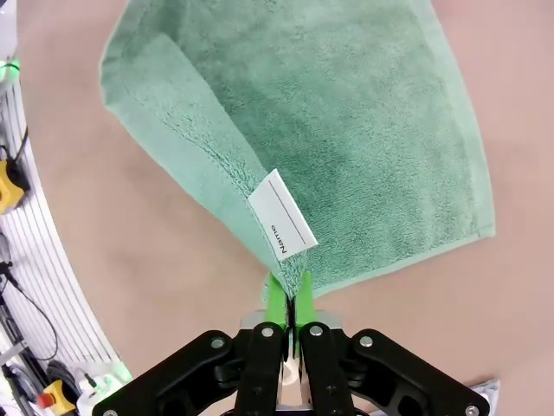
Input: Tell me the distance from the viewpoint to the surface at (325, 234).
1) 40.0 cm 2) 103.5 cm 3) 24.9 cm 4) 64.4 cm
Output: 3
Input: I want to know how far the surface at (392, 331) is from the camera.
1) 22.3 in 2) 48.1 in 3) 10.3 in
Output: 3
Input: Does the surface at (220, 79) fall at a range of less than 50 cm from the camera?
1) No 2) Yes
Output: 2
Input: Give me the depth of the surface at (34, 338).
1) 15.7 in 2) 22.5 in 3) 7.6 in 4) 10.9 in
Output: 2
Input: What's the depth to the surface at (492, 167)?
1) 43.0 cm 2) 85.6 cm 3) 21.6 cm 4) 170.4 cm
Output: 3
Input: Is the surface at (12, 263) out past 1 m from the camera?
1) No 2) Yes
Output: 1
